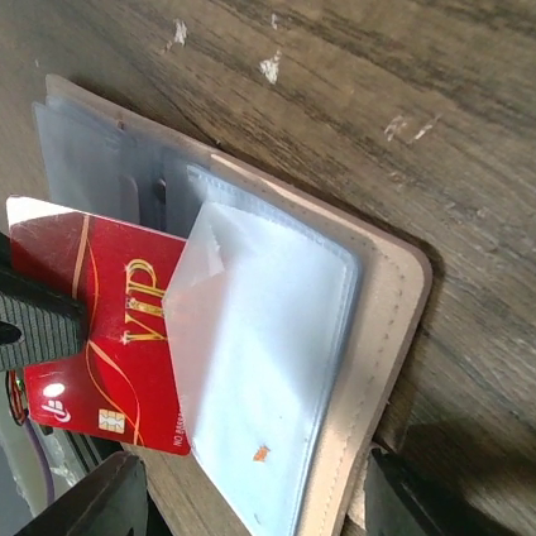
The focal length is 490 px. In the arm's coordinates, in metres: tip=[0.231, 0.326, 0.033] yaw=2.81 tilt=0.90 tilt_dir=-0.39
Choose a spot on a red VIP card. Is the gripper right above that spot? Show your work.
Red VIP card: at (113, 391)
Spot straight below the gripper: (315, 449)
Error right in the picture ≈ -0.063 m
Error up in the picture ≈ -0.011 m (measured in the arm's xy plane; from this camera angle, the point appears above the landing spot)
Picture right, in the arm's axes = (cos(yaw), sin(yaw)) = (cos(2.81), sin(2.81)) = (-0.946, 0.326)
Picture up, in the arm's axes = (-sin(yaw), cos(yaw)) = (-0.326, -0.946)
Move = error right · picture right + error up · picture up = -0.063 · (-0.946, 0.326) + (-0.011) · (-0.326, -0.946) = (0.063, -0.010) m
Target = tip + move = (0.231, 0.326) + (0.063, -0.010) = (0.294, 0.316) m
Length of the move = √(0.063² + (-0.010)²) = 0.064 m
Lined up (within 0.02 m)? 0.064 ≥ 0.02, so no
